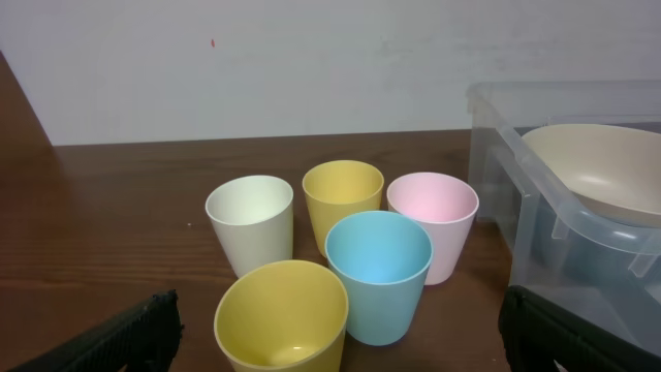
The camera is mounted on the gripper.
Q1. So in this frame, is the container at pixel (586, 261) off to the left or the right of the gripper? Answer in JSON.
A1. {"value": "right"}

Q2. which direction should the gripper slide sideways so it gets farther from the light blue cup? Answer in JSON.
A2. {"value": "left"}

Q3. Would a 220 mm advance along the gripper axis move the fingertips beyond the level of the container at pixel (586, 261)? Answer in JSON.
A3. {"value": true}

